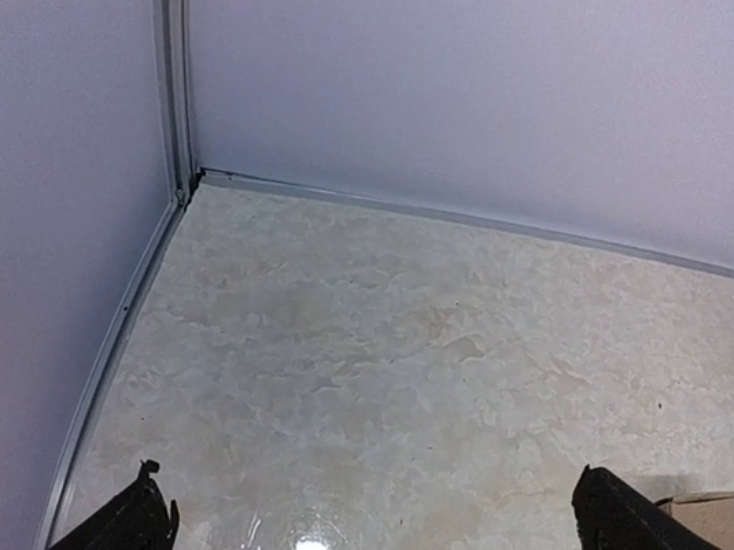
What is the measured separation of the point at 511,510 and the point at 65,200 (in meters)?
0.46

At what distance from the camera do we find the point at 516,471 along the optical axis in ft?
1.32

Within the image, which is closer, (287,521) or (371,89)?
(287,521)

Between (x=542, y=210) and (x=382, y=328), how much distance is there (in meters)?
0.30

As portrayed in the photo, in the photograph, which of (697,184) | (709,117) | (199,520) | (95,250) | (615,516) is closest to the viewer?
(615,516)

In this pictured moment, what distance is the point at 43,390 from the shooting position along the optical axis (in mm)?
333

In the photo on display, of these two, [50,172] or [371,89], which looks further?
[371,89]

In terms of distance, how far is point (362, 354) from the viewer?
0.46m

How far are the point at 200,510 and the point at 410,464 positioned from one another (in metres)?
0.18

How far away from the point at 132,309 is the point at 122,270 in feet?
0.14

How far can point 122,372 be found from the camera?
15.95 inches

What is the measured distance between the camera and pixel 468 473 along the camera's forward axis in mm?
395

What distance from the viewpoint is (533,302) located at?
21.33 inches

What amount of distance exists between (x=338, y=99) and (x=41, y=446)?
0.47 meters

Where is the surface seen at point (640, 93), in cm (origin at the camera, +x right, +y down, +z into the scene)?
(32.5, -21.4, 48.6)

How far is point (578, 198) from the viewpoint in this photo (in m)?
0.61

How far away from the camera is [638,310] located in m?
0.56

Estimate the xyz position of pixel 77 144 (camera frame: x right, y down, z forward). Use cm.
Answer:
(-23.8, -10.6, 34.0)

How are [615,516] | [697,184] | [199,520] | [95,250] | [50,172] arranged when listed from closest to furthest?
[615,516]
[50,172]
[199,520]
[95,250]
[697,184]

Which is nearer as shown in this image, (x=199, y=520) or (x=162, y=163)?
(x=199, y=520)

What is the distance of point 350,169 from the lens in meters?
0.61

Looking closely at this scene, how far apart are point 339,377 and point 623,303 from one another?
38.0 cm

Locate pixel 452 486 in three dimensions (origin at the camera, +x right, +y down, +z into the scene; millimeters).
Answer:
(73, 181, 385)
